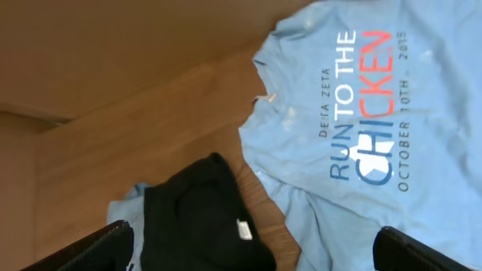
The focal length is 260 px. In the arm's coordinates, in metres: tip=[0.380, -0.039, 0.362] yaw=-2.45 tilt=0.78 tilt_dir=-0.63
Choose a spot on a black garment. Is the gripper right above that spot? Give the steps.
Black garment: pixel (196, 253)
Going straight down, the gripper lands at: (305, 224)
Error right in the picture ≈ -0.156 m
Error up in the picture ≈ -0.043 m
Picture right, in the arm's axes = (cos(yaw), sin(yaw)) = (cos(-2.45), sin(-2.45)) = (-0.770, -0.638)
Picture up, in the arm's axes = (-sin(yaw), cos(yaw)) = (0.638, -0.770)
Move = error right × picture right + error up × picture up = -0.156 × (-0.770, -0.638) + (-0.043) × (0.638, -0.770) = (0.093, 0.133) m
New position = tip + move = (0.380, -0.039) + (0.093, 0.133) = (0.473, 0.094) m
Length of the move = √(0.093² + 0.133²) = 0.162 m
Lined up (within 0.02 m)? 0.162 ≥ 0.02, so no
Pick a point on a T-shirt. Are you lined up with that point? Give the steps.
T-shirt: pixel (374, 136)
Going straight down, the gripper lands at: (305, 224)
Error right in the picture ≈ 0.127 m
Error up in the picture ≈ 0.148 m
Picture right, in the arm's axes = (cos(yaw), sin(yaw)) = (cos(-2.45), sin(-2.45)) = (-0.770, -0.638)
Picture up, in the arm's axes = (-sin(yaw), cos(yaw)) = (0.638, -0.770)
Move = error right × picture right + error up × picture up = 0.127 × (-0.770, -0.638) + 0.148 × (0.638, -0.770) = (-0.003, -0.195) m
New position = tip + move = (0.380, -0.039) + (-0.003, -0.195) = (0.377, -0.234) m
Length of the move = √((-0.003)² + (-0.195)²) = 0.195 m
Lined up (within 0.02 m)? 0.195 ≥ 0.02, so no
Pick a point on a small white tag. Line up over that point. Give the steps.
Small white tag: pixel (244, 231)
Going straight down, the gripper lands at: (305, 224)
Error right in the picture ≈ -0.085 m
Error up in the picture ≈ -0.010 m
Picture right, in the arm's axes = (cos(yaw), sin(yaw)) = (cos(-2.45), sin(-2.45)) = (-0.770, -0.638)
Picture up, in the arm's axes = (-sin(yaw), cos(yaw)) = (0.638, -0.770)
Move = error right × picture right + error up × picture up = -0.085 × (-0.770, -0.638) + (-0.010) × (0.638, -0.770) = (0.059, 0.062) m
New position = tip + move = (0.380, -0.039) + (0.059, 0.062) = (0.439, 0.023) m
Length of the move = √(0.059² + 0.062²) = 0.086 m
Lined up to begin with (within 0.02 m)? 0.086 ≥ 0.02, so no
